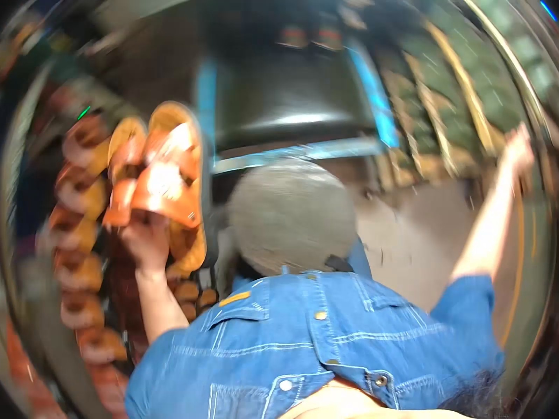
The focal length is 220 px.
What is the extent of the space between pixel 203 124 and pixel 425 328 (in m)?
0.709

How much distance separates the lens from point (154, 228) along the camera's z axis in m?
0.284

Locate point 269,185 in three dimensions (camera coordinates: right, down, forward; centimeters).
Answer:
(-2.9, -6.8, 60.9)

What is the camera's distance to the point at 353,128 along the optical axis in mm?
613

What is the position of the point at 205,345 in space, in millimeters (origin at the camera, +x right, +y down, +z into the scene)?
(-93, 173, 221)

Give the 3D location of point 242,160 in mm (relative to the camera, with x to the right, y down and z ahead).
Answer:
(-112, -148, 639)

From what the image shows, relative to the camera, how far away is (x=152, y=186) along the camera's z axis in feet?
0.792

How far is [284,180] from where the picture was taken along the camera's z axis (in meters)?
0.603

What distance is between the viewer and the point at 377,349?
7.02 inches

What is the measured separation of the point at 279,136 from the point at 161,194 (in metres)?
0.458

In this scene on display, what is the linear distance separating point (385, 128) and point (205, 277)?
4.160 ft

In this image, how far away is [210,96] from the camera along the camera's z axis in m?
0.607

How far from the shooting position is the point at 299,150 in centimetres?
63.9

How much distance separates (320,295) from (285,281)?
0.217ft

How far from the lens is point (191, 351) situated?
0.208 metres

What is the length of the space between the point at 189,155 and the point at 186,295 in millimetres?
788

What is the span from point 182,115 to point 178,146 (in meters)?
0.054

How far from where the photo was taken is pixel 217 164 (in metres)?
0.630
